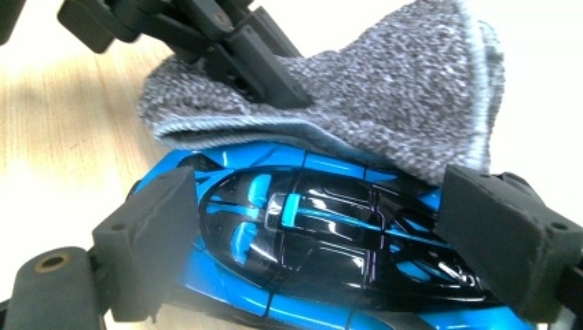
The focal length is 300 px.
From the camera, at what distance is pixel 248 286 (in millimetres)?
87

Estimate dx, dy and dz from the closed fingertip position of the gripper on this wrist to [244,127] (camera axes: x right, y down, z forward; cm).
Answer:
(-2.6, -2.1, 0.0)

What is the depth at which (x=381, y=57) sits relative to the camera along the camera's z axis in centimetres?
11.3

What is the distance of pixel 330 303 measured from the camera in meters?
0.080

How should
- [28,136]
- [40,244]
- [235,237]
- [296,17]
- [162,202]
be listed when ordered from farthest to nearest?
1. [296,17]
2. [28,136]
3. [40,244]
4. [235,237]
5. [162,202]

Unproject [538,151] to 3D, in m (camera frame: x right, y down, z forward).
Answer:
(0.131, -0.007, 0.157)

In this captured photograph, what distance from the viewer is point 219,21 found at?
97mm

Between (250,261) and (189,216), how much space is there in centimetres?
2.2

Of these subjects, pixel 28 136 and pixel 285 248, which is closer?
pixel 285 248

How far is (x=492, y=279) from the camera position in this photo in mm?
68

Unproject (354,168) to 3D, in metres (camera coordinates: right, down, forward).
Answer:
(0.023, 0.001, 0.111)

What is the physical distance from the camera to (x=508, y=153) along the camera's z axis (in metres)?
0.155

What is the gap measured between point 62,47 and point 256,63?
147 mm

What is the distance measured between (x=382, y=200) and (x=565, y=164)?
126 mm

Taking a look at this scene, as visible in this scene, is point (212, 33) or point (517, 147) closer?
point (212, 33)

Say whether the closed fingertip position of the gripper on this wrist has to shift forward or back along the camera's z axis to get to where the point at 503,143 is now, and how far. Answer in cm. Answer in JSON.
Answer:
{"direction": "forward", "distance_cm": 4.7}

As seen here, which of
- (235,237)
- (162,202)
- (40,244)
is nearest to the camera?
(162,202)

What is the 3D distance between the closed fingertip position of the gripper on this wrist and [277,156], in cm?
1.7

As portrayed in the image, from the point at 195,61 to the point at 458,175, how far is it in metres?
0.090

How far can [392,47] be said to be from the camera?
113mm

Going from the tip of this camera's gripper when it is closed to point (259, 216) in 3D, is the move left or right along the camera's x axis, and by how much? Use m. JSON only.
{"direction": "left", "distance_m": 0.019}

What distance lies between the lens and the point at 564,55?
0.666ft

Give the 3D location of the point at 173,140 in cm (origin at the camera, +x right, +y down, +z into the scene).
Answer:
(-4.2, -0.9, 10.8)

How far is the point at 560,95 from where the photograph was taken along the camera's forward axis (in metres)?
0.182

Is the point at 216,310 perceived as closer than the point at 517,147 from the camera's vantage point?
Yes

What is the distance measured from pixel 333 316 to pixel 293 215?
2.9 cm

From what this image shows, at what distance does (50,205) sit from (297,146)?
0.108 metres
